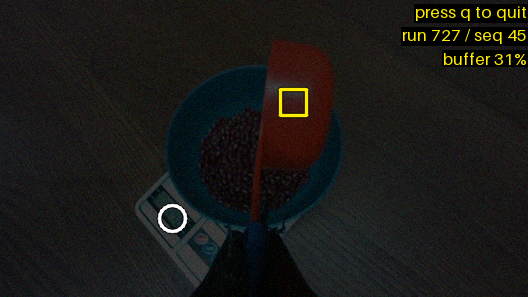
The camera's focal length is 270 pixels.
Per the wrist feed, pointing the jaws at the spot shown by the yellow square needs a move up.
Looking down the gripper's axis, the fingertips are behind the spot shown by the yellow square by 3.7cm.
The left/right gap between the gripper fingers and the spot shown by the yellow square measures 1.3cm right.
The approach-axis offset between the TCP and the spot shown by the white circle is 17.9cm.
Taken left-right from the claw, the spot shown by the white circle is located 10.7cm left.
